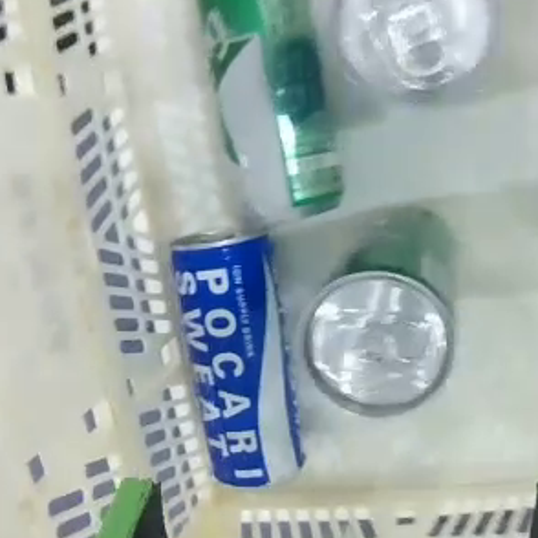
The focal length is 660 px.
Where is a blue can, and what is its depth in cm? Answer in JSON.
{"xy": [233, 326], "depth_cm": 31.9}
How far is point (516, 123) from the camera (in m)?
0.303
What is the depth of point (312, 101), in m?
0.283
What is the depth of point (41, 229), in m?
0.250
